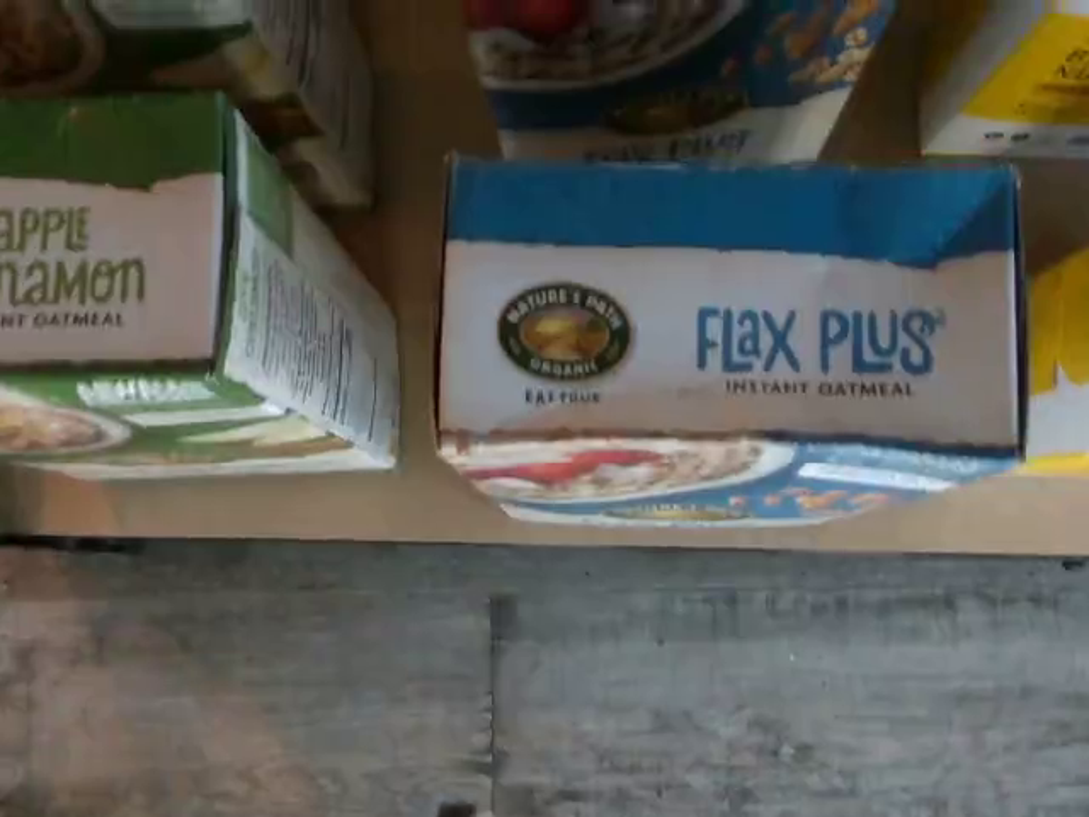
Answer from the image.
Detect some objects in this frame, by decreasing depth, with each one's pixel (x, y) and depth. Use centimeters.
yellow box: [1004, 77], 34.9 cm
green oatmeal box: [298, 70], 32.8 cm
blue oatmeal box: [621, 344], 22.3 cm
green oatmeal box: [171, 303], 22.2 cm

